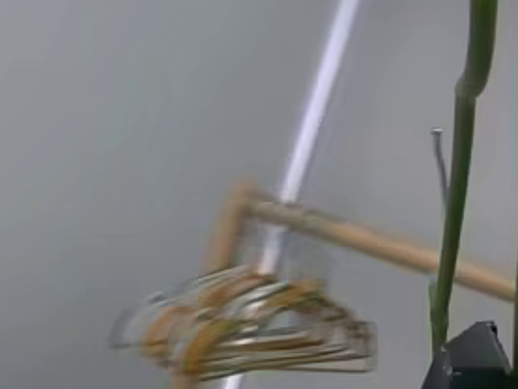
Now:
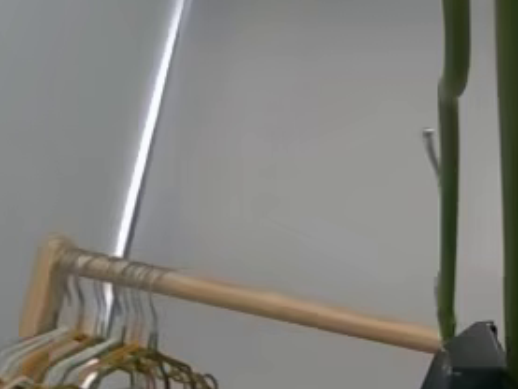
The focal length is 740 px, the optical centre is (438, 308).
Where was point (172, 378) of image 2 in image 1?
[334, 322]
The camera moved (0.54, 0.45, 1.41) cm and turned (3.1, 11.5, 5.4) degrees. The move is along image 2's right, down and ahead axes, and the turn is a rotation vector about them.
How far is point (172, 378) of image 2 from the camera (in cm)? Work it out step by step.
In image 1: (334, 322)
Lens distortion: small
Corrected for the turn = (334, 322) rotated by (-3.1, -11.5, -5.4) degrees = (179, 381)
Disparity in x = 179 - 172 = 7 px, too small to triangulate
Depth by eye ~ 82.3 cm
